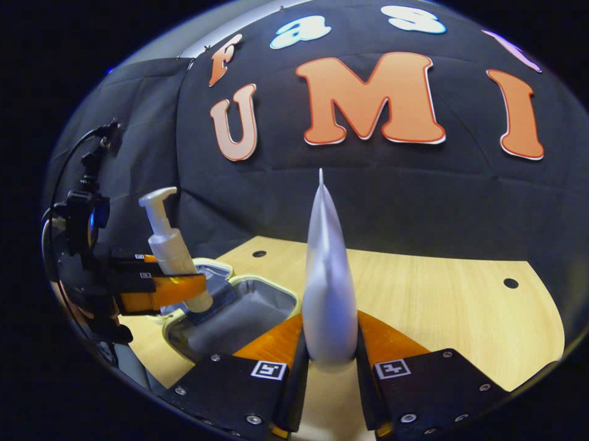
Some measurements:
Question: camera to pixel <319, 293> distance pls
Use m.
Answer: about 0.088 meters

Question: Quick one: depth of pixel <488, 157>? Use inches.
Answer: about 10.2 inches

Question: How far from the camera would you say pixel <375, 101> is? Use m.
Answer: about 0.353 meters

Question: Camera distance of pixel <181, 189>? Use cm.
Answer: about 90.0 centimeters

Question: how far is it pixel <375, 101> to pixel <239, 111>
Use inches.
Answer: about 17.9 inches

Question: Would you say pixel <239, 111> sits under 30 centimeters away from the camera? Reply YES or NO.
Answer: NO

